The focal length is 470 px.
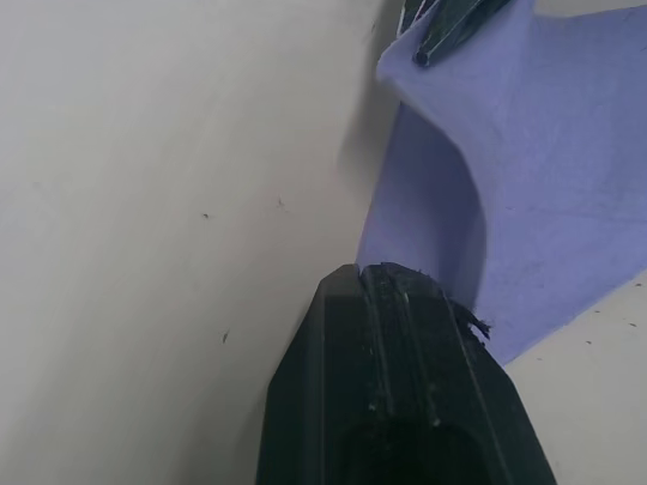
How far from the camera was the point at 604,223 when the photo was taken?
101mm

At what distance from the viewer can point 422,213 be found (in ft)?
0.329

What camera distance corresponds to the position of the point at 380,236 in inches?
3.91

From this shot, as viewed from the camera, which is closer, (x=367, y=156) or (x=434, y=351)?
(x=434, y=351)

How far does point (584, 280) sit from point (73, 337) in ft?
0.336

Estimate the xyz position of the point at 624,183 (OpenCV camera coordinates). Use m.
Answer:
(0.069, -0.013, 0.106)

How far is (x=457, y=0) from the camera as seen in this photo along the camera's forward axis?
8.6 centimetres

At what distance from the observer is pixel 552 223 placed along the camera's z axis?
10.0 cm

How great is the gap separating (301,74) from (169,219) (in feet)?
0.162

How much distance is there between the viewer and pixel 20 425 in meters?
0.081

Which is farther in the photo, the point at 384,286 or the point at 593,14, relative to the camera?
the point at 593,14

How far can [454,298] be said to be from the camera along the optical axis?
0.092 m

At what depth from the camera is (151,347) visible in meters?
0.088

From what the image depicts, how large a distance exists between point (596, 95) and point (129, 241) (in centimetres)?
11.5

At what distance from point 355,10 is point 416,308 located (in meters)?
0.095

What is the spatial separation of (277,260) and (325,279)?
0.068 ft

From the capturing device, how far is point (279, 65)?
0.119 metres

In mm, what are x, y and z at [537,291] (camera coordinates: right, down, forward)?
(43, 10, 95)

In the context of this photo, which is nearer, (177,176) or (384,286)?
(384,286)

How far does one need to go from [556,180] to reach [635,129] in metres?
0.028

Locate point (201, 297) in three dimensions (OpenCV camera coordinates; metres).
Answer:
(-0.024, 0.011, 0.093)
